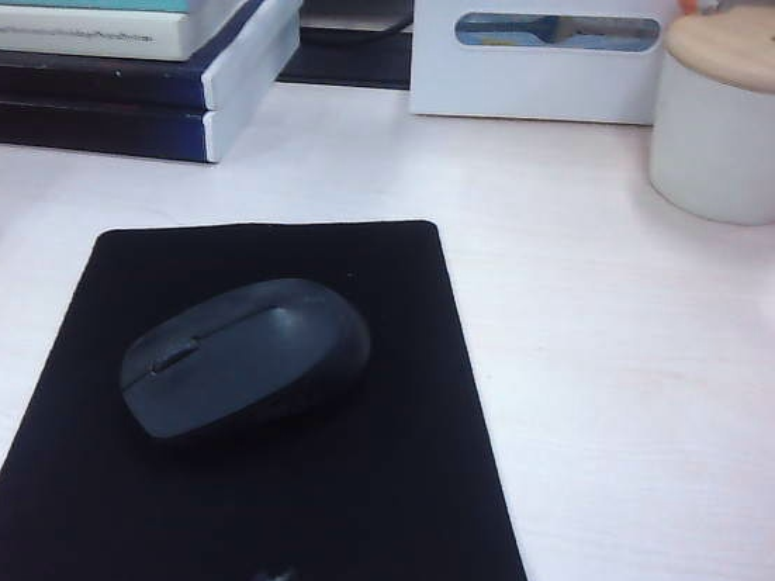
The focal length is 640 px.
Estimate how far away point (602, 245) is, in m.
0.334
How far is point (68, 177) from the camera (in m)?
0.394
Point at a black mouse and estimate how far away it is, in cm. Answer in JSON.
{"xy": [266, 350], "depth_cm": 23.6}
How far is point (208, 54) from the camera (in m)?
0.402
